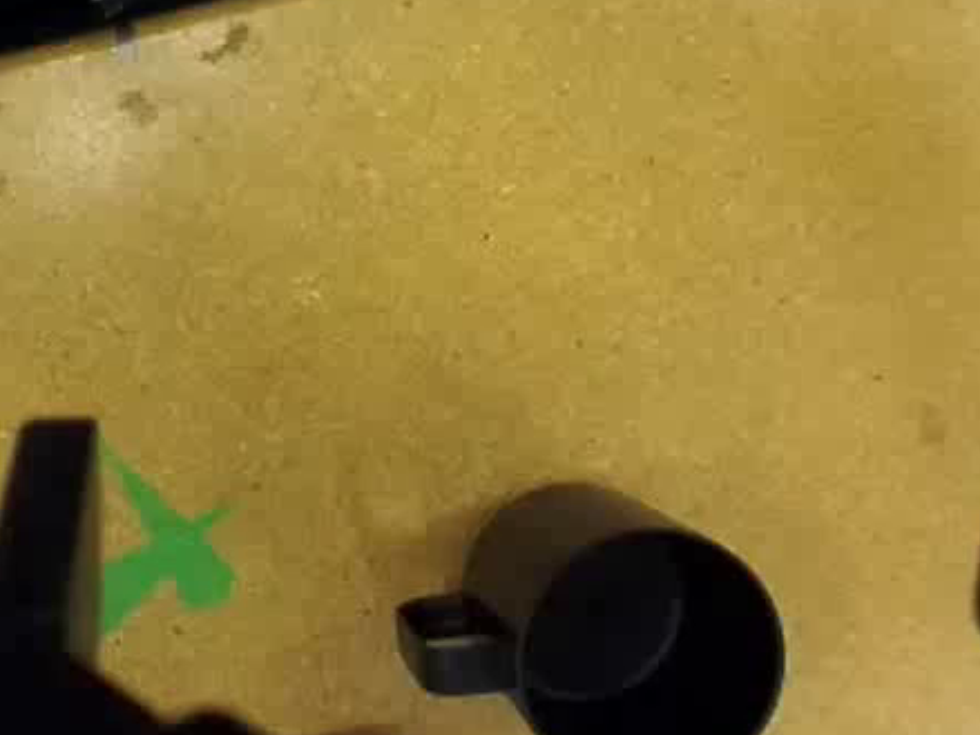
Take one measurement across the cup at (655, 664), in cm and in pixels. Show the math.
Physical span ≈ 10.8 cm
Edge pixels: (469, 559), (763, 725)
Span in the image = √((763 - 469)² + (725 - 559)²) = 338 px
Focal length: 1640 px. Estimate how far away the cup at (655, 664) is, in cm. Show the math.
Depth = focal length · physical span / span in the image = 1640 · 10.8 / 338 = 52.4 cm
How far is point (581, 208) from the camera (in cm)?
58.8
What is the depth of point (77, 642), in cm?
13.0
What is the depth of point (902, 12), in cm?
58.9
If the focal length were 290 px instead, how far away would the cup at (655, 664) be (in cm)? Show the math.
Depth = focal length · physical span / span in the image = 290 · 10.8 / 338 = 9.3 cm
